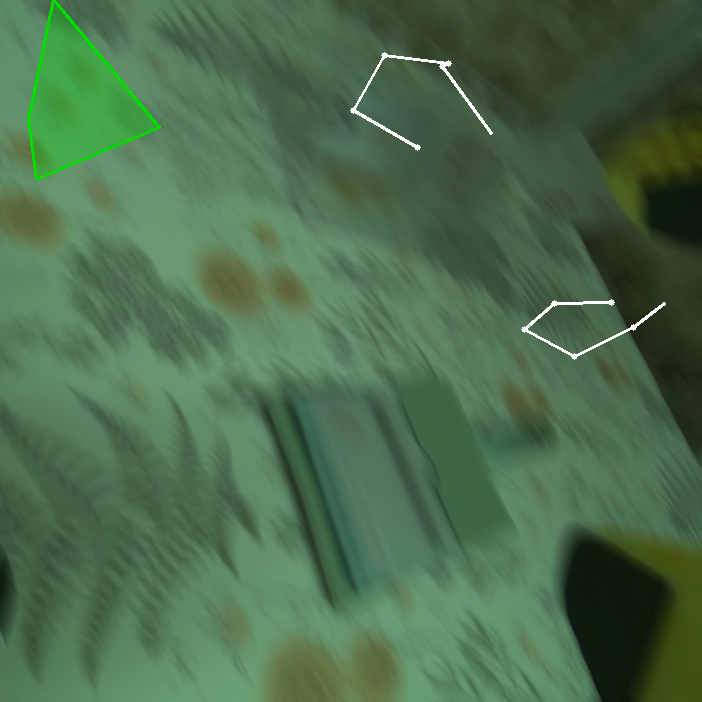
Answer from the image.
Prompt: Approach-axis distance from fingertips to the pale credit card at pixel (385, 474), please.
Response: 0.169 m

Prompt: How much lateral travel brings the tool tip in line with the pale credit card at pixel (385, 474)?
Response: 0.056 m to the right

